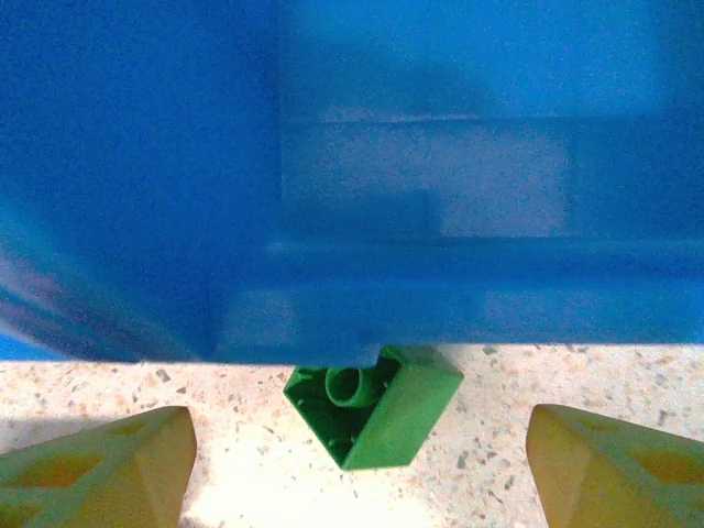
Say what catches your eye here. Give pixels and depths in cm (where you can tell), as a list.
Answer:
- tray wall (352, 165): 12.3 cm
- upturned green brick (374, 406)

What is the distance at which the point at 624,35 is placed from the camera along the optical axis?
0.116 meters

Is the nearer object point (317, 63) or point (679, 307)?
point (679, 307)

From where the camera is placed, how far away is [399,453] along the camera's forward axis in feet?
0.385

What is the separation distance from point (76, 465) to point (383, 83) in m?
0.112

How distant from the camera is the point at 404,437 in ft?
0.377

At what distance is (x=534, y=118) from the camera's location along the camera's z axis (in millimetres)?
119

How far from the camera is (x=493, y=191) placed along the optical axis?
0.400 ft

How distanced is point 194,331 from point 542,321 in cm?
5.8

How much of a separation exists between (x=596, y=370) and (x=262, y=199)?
10.8cm

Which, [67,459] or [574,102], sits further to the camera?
[574,102]

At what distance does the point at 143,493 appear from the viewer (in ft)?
0.238

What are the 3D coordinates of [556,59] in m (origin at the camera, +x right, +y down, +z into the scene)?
(0.056, -0.057, 0.118)

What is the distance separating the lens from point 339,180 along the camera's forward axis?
124mm

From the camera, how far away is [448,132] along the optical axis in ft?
0.398

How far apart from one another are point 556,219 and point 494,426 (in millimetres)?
65

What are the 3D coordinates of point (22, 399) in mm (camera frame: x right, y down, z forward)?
(-109, 43, 141)
